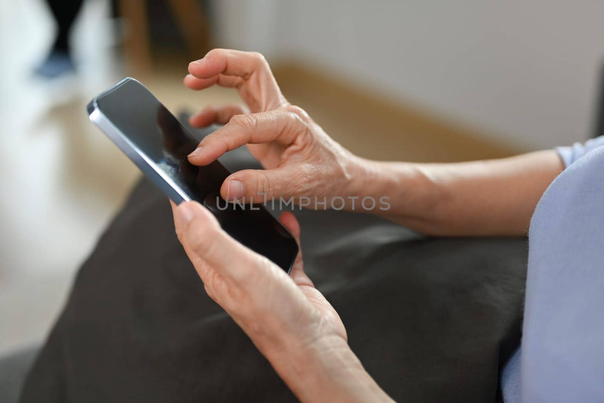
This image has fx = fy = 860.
[INFO] point x=496, y=2 / the blurred shoe at x=56, y=65 distance (meters): 1.49
[INFO] point x=298, y=27 depth estimate (meters): 3.21
[INFO] which nearer point x=388, y=175 or the blurred shoe at x=56, y=65: point x=388, y=175
[INFO] point x=298, y=27 ↔ point x=53, y=134 distance (meters): 1.07
[INFO] depth of point x=496, y=2 (meters): 2.36
[INFO] point x=53, y=134 range from camera (meters): 2.56
